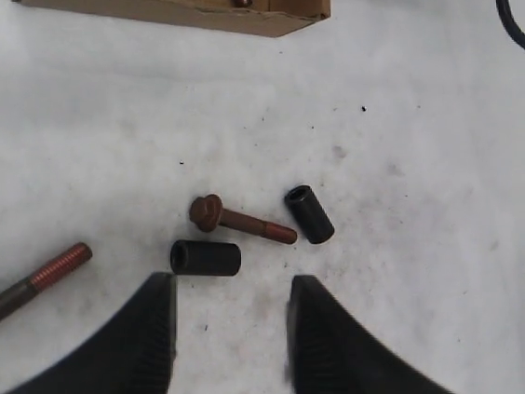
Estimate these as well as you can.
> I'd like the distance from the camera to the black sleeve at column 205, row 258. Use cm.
23.1
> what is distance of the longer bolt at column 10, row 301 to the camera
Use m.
0.188
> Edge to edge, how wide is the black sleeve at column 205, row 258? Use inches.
0.7
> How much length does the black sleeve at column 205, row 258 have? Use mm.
37
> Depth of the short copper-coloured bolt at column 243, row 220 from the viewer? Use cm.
25.2
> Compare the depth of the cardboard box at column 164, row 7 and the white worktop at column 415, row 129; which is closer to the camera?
cardboard box
